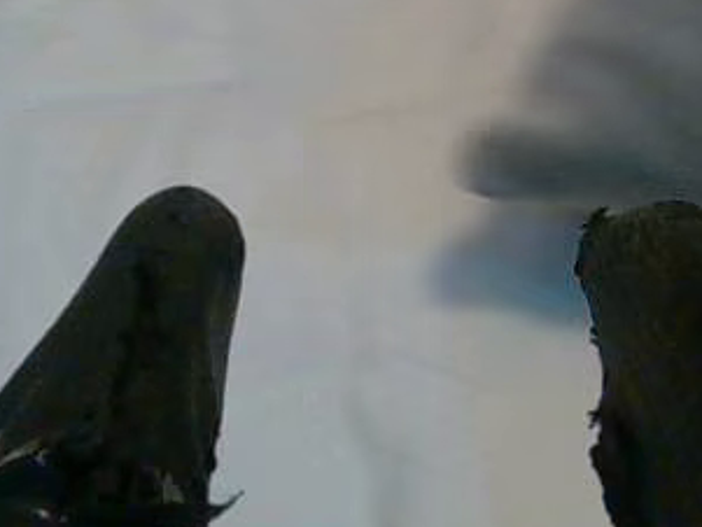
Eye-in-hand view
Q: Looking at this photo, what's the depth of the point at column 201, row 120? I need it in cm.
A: About 31.3 cm from the camera.
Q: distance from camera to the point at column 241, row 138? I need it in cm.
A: Maybe 30.8 cm.
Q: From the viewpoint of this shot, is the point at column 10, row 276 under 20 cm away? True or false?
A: False.
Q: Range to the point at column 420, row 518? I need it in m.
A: Maybe 0.250 m.
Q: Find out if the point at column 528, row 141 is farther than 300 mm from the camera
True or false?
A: False.
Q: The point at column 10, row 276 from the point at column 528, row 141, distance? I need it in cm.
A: Straight line: 16.0 cm.
